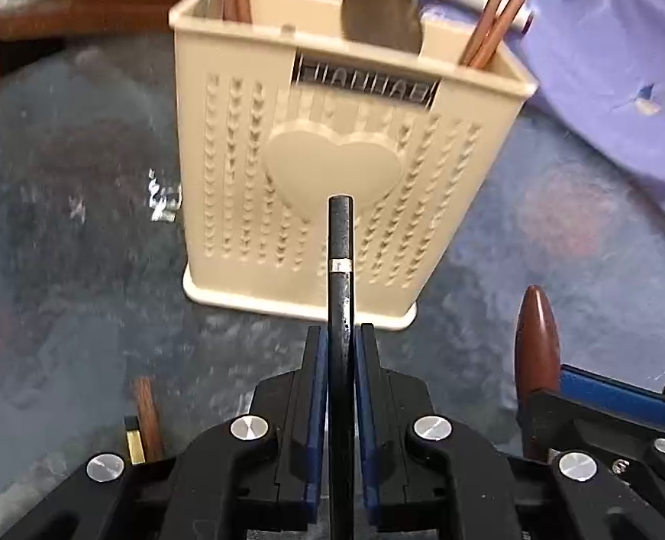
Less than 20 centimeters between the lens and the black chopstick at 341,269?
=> yep
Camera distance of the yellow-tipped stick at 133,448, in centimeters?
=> 18.5 centimeters
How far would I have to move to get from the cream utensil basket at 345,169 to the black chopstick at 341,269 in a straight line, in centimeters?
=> 7.6 centimeters
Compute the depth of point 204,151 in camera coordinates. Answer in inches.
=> 7.2 inches
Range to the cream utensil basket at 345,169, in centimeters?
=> 18.7 centimeters
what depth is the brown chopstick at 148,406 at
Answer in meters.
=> 0.202 meters
